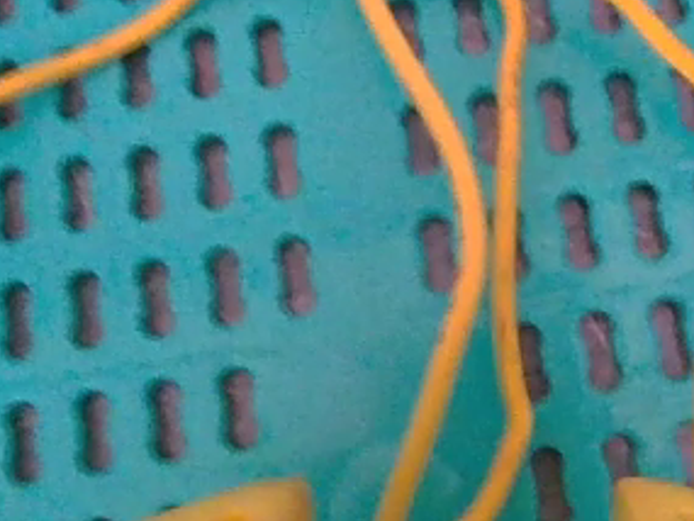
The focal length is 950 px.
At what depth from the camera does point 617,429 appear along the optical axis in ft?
0.375

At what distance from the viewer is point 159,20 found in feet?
0.422

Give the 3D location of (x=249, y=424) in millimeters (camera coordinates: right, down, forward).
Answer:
(-12, 20, 123)

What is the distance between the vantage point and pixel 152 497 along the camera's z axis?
0.122 m

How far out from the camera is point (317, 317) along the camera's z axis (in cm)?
12.2

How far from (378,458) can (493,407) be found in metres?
0.015

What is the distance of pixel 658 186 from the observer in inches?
4.62

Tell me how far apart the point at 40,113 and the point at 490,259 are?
6.3cm

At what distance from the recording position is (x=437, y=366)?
0.117 m

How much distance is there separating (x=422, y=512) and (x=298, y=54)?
0.198 ft

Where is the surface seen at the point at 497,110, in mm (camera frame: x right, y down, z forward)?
(20, -20, 124)

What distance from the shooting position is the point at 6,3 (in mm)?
136

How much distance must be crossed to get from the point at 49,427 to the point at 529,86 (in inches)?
2.90

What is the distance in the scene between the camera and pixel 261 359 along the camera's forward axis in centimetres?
12.2

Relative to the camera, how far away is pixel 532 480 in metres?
0.116

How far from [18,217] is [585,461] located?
0.261 ft

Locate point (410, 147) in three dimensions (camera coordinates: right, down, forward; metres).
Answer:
(0.008, -0.015, 0.126)

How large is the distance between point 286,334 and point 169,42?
0.042m
